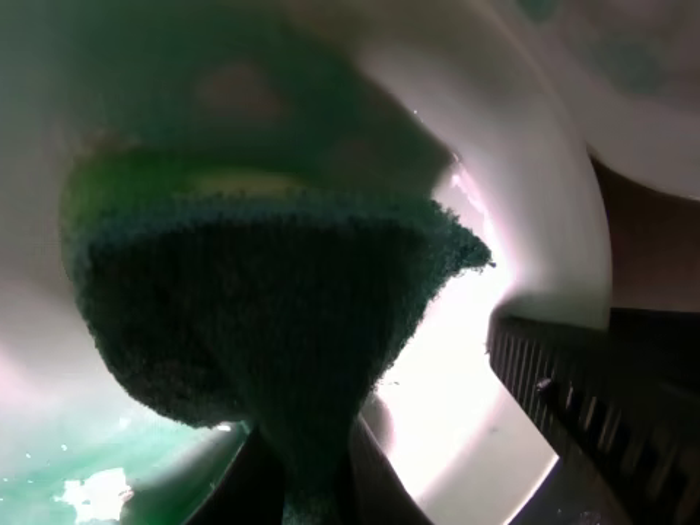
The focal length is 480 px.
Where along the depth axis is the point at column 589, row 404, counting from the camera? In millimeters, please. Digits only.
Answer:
83
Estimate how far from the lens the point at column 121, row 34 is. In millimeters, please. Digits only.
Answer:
65
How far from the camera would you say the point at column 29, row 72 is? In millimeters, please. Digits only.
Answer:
64
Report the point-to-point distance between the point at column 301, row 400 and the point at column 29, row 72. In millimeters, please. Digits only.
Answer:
64
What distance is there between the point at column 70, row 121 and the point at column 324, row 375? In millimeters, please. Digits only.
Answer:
56
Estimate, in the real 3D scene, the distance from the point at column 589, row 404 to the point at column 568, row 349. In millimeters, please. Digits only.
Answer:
10
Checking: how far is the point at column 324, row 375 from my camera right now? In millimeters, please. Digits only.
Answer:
76
